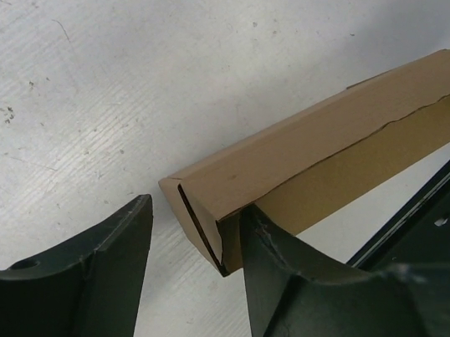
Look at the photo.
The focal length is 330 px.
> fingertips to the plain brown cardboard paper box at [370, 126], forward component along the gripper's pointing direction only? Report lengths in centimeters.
3.5cm
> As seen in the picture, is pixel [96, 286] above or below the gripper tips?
below
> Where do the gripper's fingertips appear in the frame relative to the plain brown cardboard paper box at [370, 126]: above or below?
below
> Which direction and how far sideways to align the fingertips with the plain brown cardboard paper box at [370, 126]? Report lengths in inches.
right: 3.3in
